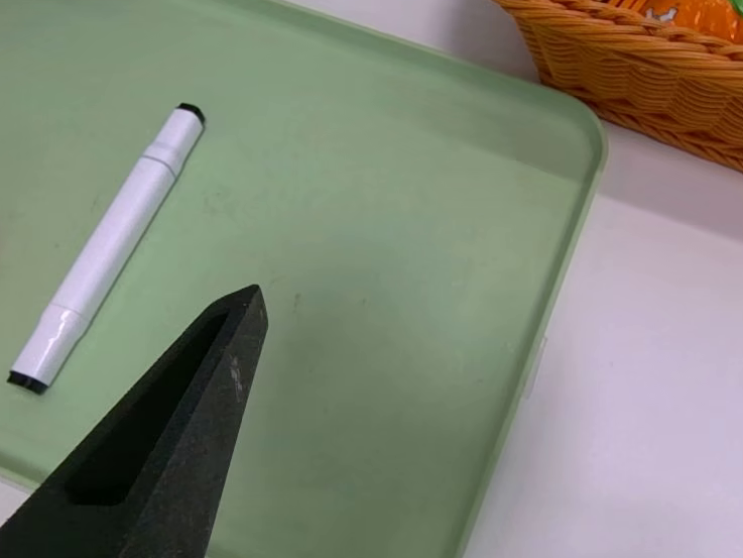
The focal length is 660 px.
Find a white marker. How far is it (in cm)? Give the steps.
Pixel: (109, 247)
Opposite edges: (23, 386), (196, 108)
Size in pixels = √((196 - 23)² + (386 - 108)²) = 327 px
True size ≈ 15.0 cm
Distance = focal length · true size / size in pixels = 660 · 15.0 / 327 = 30.3 cm
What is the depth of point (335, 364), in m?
0.284
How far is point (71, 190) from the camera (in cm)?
31.2
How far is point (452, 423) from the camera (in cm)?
27.6
